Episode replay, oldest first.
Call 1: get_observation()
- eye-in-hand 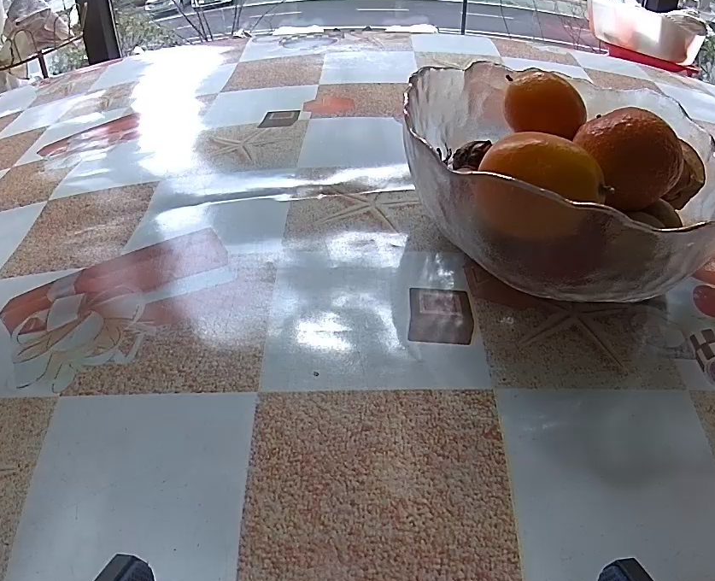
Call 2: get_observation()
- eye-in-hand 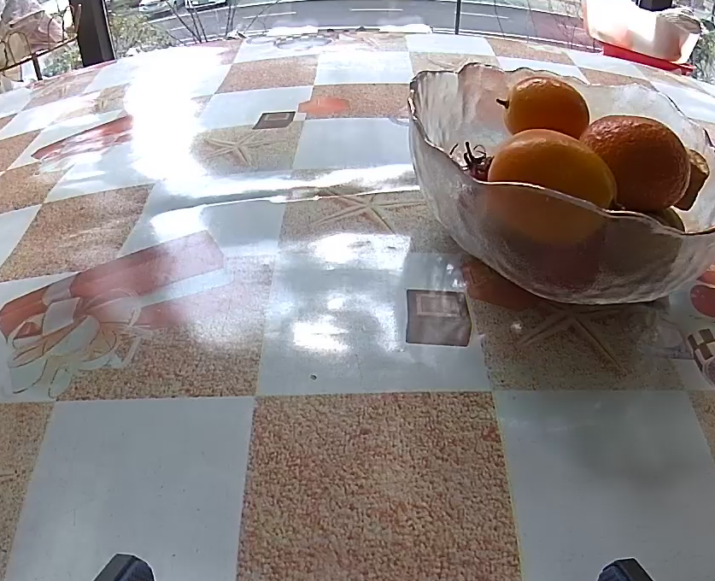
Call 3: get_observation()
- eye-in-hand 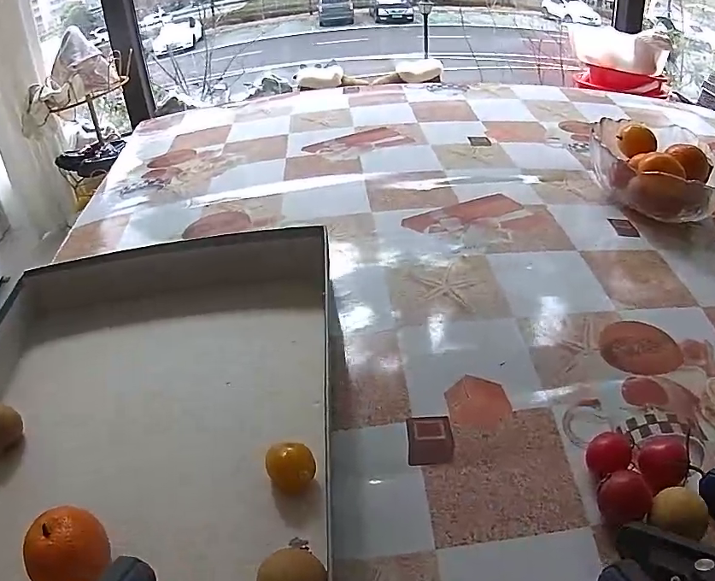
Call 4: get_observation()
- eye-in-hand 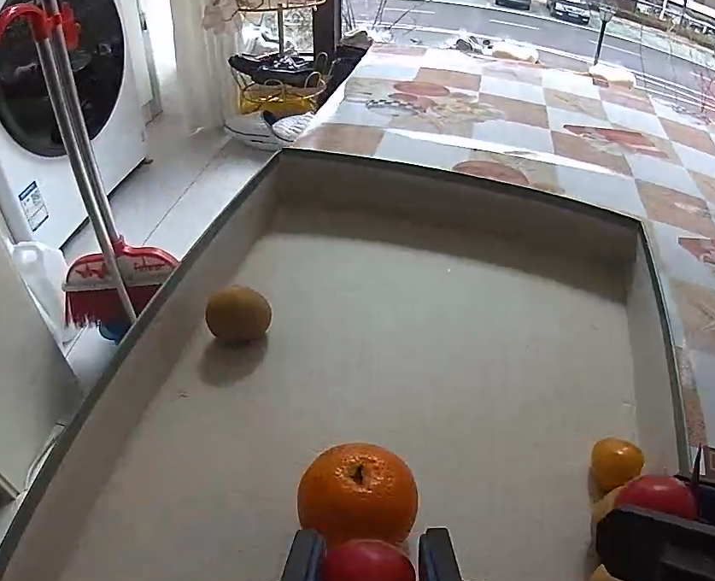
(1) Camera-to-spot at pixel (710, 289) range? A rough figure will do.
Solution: approximately 11 in
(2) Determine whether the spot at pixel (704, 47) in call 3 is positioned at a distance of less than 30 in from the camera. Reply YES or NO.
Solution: NO
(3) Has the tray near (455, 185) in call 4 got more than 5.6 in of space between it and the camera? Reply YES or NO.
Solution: YES
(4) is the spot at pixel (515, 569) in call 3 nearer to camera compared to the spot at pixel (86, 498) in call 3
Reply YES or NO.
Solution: YES
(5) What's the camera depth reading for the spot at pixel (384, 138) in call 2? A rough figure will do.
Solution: approximately 10 in
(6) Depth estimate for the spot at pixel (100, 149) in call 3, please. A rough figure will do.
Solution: approximately 59 in
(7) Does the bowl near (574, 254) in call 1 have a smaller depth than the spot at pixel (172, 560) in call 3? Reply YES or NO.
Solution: YES
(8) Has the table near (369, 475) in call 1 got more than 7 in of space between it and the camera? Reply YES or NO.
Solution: NO
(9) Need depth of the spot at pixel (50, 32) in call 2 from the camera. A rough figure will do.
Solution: approximately 45 in
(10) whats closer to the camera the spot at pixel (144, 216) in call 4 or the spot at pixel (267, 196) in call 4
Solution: the spot at pixel (267, 196) in call 4
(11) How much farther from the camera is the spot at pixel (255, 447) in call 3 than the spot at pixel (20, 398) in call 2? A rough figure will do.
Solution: 3 in
